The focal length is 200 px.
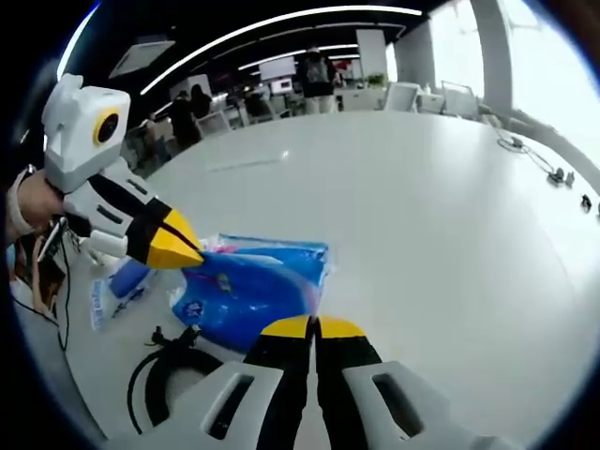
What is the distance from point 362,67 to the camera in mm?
3639

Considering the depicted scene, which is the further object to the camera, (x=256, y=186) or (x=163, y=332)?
(x=256, y=186)

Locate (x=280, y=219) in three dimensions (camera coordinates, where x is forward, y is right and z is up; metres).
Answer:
(0.236, -0.034, 0.011)

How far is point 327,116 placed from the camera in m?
0.740

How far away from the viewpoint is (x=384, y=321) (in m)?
0.125

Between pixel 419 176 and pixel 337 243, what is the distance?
0.186 meters

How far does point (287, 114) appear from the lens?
2.646 meters

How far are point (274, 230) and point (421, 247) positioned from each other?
0.158 m

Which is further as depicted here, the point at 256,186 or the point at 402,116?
the point at 402,116

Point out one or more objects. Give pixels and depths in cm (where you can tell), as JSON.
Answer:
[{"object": "cable", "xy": [164, 369]}, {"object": "smaller blue-and-white pack", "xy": [117, 291]}, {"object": "packet", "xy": [251, 291], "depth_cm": 14.4}]

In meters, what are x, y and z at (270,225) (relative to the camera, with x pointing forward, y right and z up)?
(0.231, -0.045, 0.004)

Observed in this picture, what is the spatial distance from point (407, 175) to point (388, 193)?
6.6 centimetres

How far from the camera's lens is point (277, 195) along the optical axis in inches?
11.19

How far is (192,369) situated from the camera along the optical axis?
0.107 m

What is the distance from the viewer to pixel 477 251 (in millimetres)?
146

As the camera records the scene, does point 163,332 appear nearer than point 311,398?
No

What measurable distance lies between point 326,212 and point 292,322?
0.158 m

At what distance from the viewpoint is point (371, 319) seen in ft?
0.421
